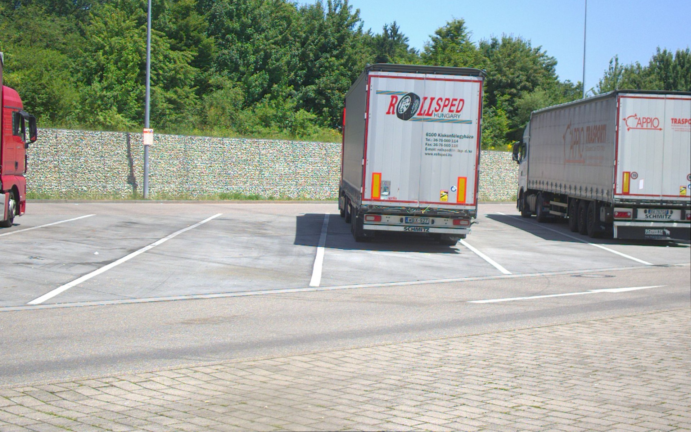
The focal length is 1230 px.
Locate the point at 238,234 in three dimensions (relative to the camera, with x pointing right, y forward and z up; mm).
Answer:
(-2535, 29699, -547)

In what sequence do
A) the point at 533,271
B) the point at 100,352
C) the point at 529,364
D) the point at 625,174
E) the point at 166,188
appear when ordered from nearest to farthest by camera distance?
the point at 529,364
the point at 100,352
the point at 533,271
the point at 625,174
the point at 166,188

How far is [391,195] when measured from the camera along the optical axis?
26628 millimetres

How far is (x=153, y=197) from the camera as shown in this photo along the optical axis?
47642 millimetres

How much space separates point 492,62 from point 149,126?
90.1 feet

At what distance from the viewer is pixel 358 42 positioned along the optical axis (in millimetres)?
61178

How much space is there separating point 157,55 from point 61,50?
13.7 feet

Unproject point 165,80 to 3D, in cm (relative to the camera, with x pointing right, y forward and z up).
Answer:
(-762, 5286, 561)

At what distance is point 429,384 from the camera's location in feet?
28.6

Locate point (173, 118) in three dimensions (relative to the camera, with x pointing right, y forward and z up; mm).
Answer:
(-7193, 52155, 3907)

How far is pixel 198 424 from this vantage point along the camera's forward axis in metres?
7.20

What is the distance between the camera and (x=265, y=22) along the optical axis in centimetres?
5753

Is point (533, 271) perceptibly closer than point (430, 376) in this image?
No

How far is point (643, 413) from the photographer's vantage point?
26.3ft

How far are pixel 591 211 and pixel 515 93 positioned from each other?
35569mm

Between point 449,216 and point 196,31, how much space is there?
29.8 meters

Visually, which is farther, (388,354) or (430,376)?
(388,354)

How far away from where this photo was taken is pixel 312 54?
59.4m

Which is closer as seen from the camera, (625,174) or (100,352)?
(100,352)

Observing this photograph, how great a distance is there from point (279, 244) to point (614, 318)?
44.6 ft

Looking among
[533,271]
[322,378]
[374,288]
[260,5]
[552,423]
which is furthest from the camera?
[260,5]

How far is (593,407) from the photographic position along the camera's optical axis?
821 centimetres

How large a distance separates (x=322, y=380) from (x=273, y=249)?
16.9 meters
